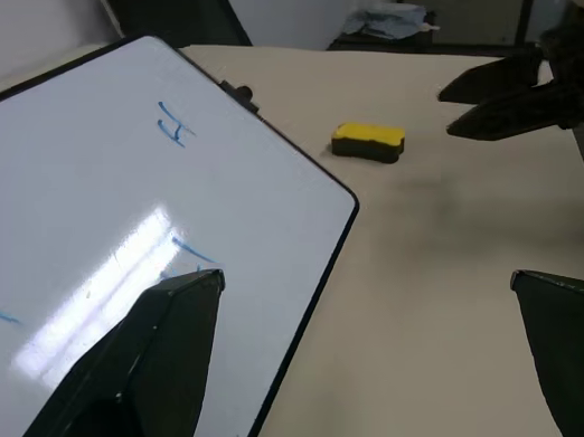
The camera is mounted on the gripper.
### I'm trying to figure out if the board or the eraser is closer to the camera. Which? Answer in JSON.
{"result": "board"}

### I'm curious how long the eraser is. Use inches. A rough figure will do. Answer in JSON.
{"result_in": 3}

